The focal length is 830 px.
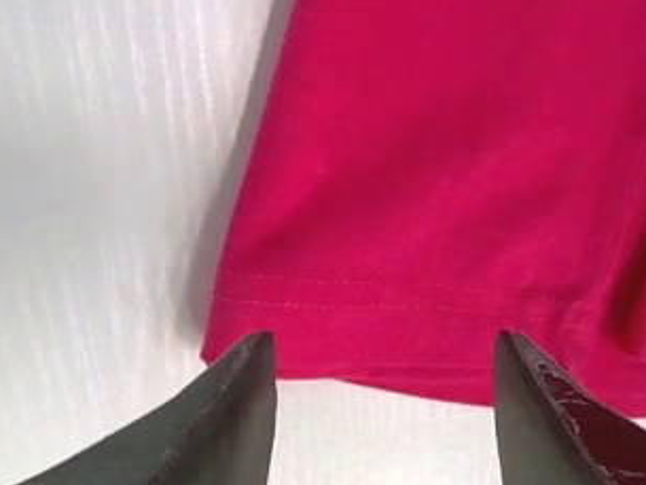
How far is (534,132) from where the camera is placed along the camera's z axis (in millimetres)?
214

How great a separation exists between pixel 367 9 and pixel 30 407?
0.407 ft

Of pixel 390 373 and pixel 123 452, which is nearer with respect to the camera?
pixel 123 452

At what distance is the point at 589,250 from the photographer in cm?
23.0

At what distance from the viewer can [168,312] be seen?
0.203 meters

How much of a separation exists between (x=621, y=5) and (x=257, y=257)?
4.53 inches

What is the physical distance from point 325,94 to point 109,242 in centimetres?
6.1

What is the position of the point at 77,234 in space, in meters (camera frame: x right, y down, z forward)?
(-0.055, -0.002, 0.191)

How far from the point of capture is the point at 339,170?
202 mm

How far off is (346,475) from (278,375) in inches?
1.64

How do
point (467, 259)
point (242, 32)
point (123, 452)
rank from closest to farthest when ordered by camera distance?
point (123, 452), point (242, 32), point (467, 259)

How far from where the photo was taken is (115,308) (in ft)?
0.654

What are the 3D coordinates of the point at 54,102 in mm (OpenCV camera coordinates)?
(-58, -30, 182)

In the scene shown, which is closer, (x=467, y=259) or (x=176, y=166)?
(x=176, y=166)

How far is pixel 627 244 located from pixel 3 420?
0.174 metres

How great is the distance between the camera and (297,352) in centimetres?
21.1

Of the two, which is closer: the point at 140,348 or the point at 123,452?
the point at 123,452

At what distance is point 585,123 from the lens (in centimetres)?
21.7

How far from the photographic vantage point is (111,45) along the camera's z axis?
182 millimetres

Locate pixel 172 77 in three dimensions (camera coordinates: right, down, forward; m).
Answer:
(-0.033, -0.037, 0.187)

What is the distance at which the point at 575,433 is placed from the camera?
0.094m

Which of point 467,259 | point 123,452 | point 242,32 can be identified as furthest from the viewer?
point 467,259
